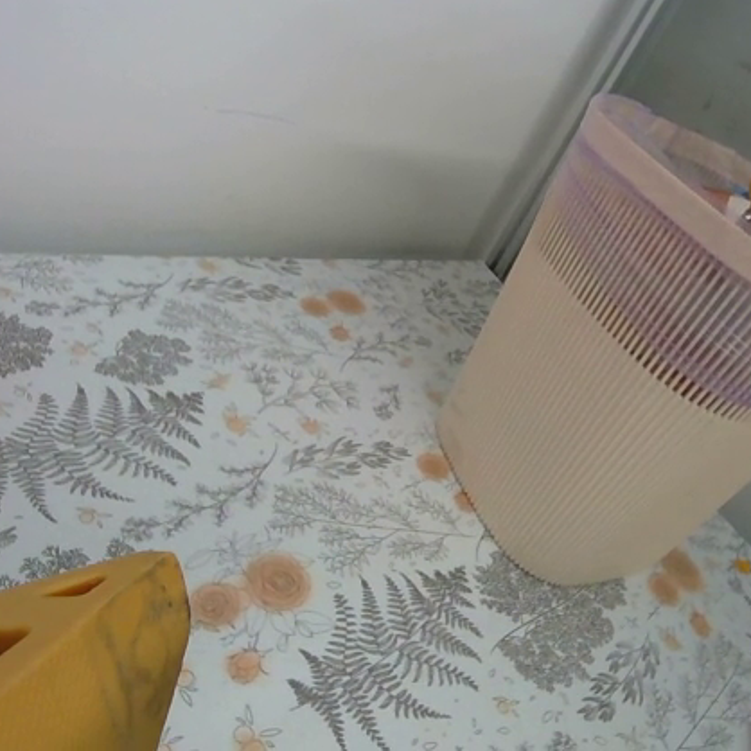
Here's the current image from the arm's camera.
the pale pink slatted bin @ [653, 354] sideways distance from gripper: 11 centimeters to the right
jaw tips to the pale pink slatted bin @ [653, 354] forward along the gripper's axis: 32 centimeters
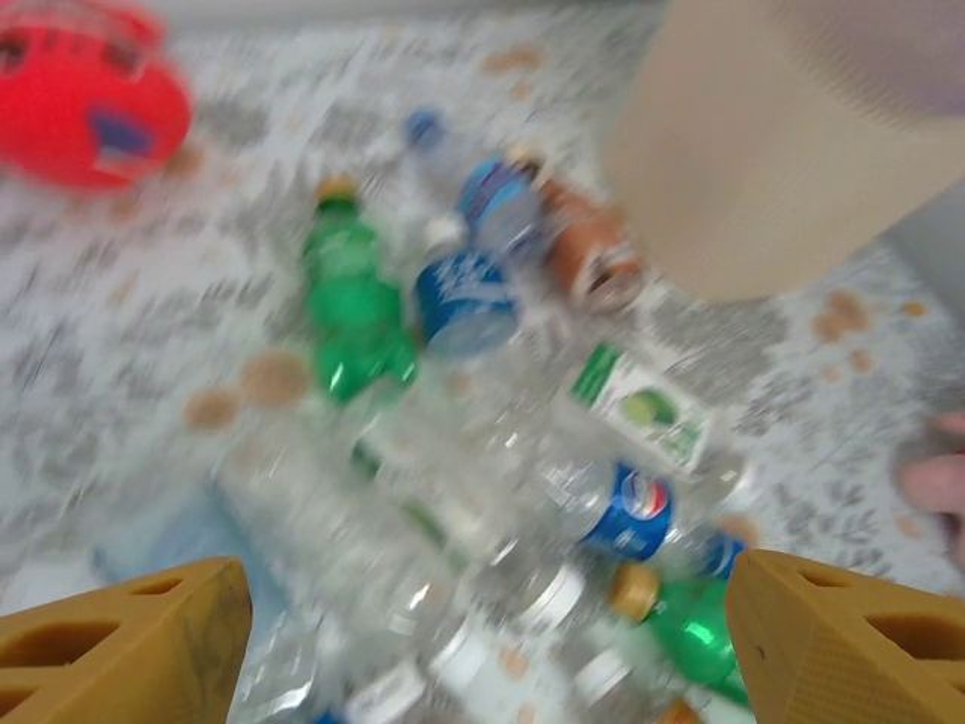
the red toy @ [95, 106] sideways distance from gripper: 22 centimeters to the left
jaw tips to the green bottle @ [367, 346] forward along the gripper's axis: 25 centimeters
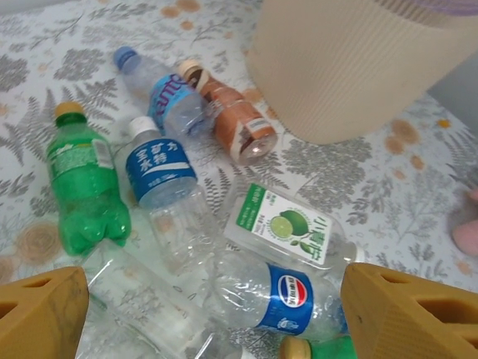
the pink plush toy @ [464, 233] sideways distance from gripper: 31 centimeters to the right
jaw tips to the bottle @ [93, 213] forward along the gripper's axis: 17 centimeters
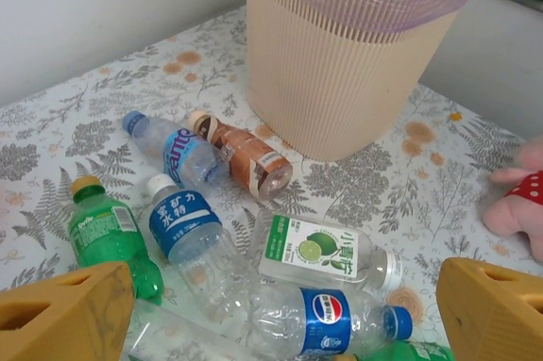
the green bottle @ [399, 352] sideways distance from gripper: 10 centimeters to the right
jaw tips to the pink plush toy @ [542, 208] forward along the gripper's axis: 28 centimeters
